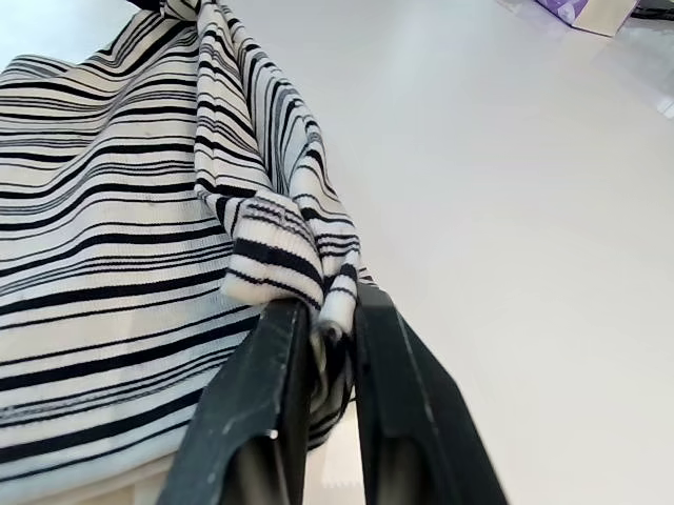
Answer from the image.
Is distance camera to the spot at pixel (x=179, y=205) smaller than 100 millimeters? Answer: no
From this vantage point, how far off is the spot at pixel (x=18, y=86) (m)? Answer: 0.179 meters
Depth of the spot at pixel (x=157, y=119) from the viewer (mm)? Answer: 173 millimeters
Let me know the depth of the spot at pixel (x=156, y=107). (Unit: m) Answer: 0.177 meters
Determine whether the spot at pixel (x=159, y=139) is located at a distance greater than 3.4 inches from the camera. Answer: yes
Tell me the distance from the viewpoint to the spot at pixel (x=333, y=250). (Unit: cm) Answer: 9.2 centimeters
